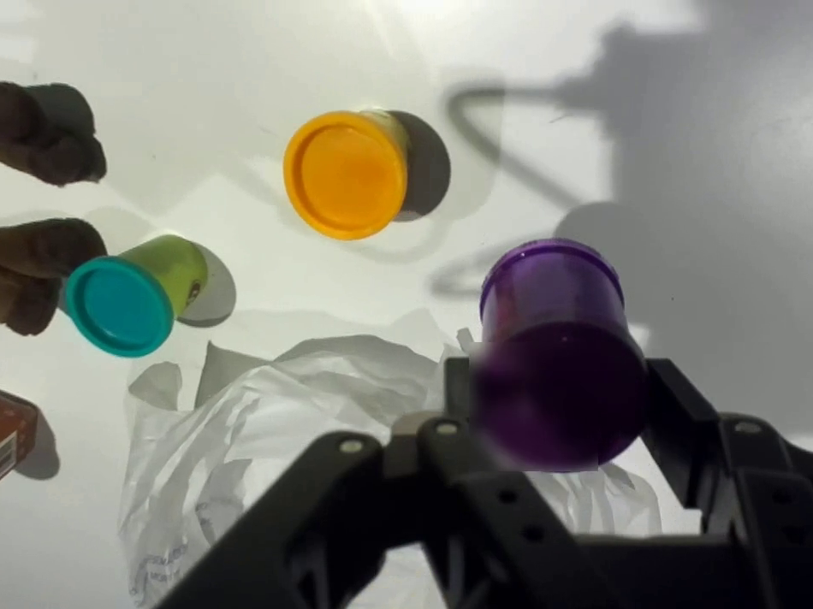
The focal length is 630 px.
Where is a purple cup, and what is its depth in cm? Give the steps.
Location: (559, 373)
Endpoints: (485, 349), (643, 361)
Apparent size = √((643 - 485)² + (361 - 349)²) = 158 px
Real size ≈ 3.7 cm
Distance = focal length × real size / apparent size = 630 × 3.7 / 158 = 14.8 cm
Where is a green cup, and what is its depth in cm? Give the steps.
Location: (133, 289)
Endpoints: (125, 252), (158, 346)
Apparent size = √((158 - 125)² + (346 - 252)²) = 100 px
Real size ≈ 4.7 cm
Distance = focal length × real size / apparent size = 630 × 4.7 / 100 = 29.6 cm
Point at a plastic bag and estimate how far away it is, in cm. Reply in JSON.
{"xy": [213, 452], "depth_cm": 34.5}
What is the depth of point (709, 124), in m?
0.28
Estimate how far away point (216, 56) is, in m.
0.29
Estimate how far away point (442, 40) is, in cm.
27.5
